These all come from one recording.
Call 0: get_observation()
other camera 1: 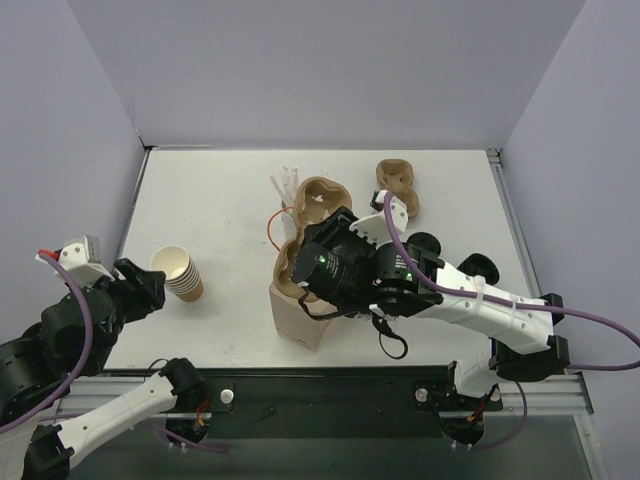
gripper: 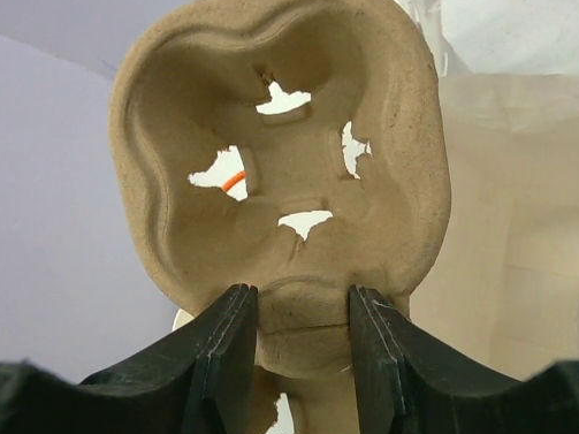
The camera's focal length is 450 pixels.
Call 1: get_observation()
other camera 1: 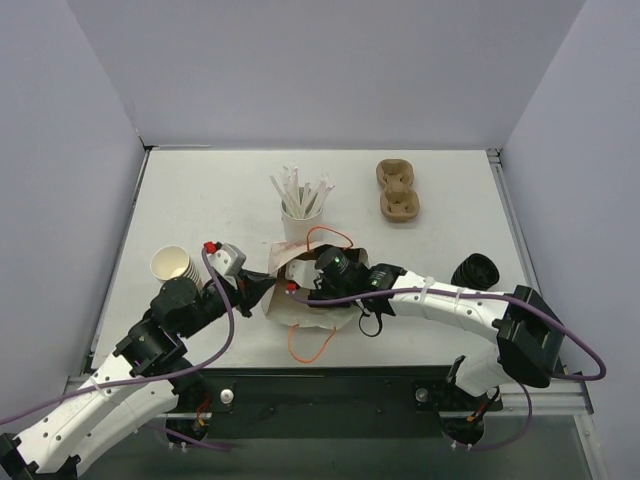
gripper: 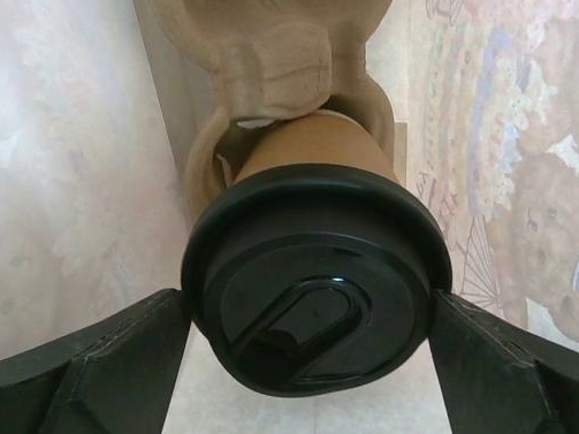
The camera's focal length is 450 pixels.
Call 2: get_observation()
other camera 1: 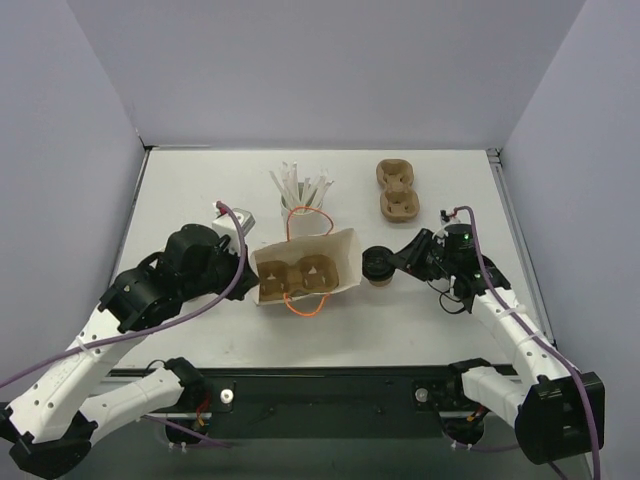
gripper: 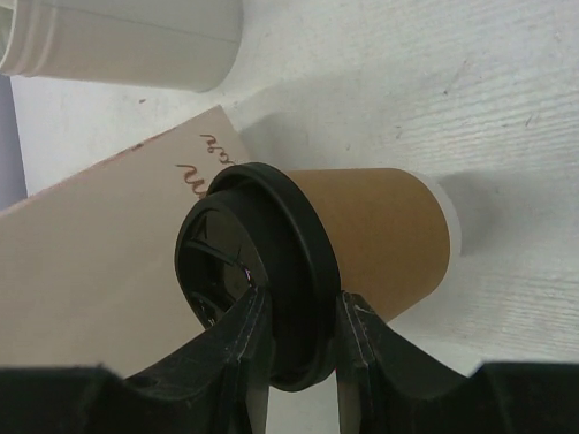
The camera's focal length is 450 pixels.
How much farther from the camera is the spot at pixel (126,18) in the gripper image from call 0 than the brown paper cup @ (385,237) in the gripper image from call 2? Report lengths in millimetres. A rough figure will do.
580 millimeters.
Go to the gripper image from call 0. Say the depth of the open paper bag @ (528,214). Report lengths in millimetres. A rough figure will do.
Approx. 447 millimeters.
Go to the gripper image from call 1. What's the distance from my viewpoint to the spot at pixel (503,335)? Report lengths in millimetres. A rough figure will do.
Approx. 99 millimeters.
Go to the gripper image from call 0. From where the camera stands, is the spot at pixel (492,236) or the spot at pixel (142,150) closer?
The spot at pixel (142,150).
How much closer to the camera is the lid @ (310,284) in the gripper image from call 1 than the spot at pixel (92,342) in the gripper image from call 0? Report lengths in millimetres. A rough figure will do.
547 millimeters.
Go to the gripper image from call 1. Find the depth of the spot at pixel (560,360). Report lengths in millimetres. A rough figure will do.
Approx. 83 millimeters.
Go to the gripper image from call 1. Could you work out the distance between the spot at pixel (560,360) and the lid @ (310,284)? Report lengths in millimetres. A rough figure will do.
Approx. 62 millimeters.
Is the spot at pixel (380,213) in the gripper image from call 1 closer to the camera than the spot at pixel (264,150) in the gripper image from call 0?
Yes.
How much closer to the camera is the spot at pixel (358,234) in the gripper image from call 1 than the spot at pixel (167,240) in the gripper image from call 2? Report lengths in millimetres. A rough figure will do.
139 millimeters.
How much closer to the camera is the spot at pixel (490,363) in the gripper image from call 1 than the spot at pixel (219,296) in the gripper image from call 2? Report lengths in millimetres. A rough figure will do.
72 millimeters.
